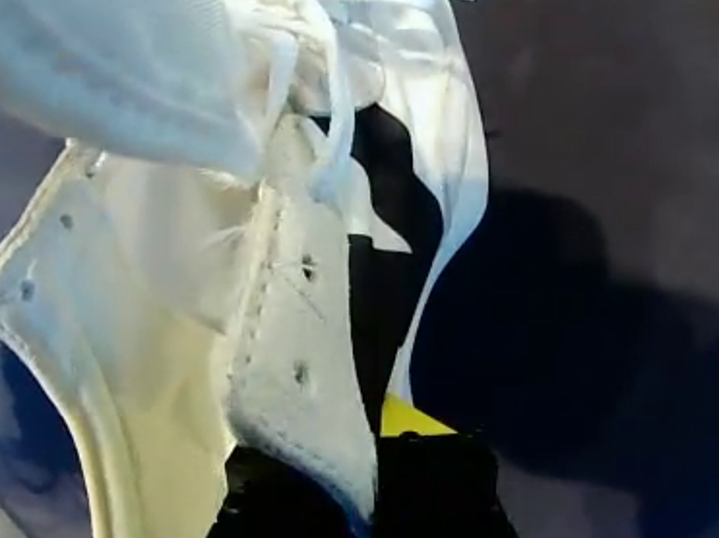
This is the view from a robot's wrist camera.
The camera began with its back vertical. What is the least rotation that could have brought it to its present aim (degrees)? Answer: approximately 75 degrees
